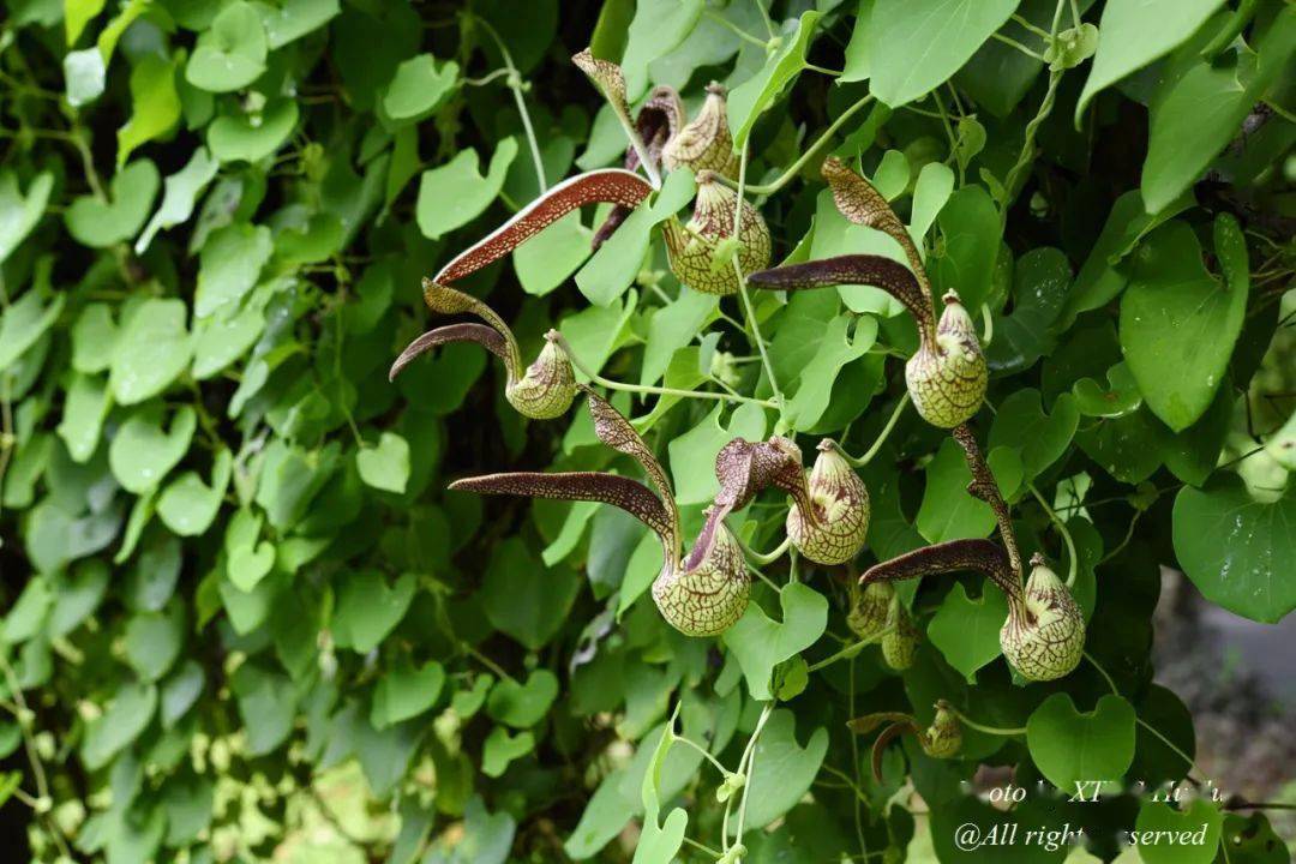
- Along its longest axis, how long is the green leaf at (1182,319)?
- 5.0 cm
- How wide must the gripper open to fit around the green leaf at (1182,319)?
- 3.0 cm
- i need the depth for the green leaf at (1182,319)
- 48.8 cm
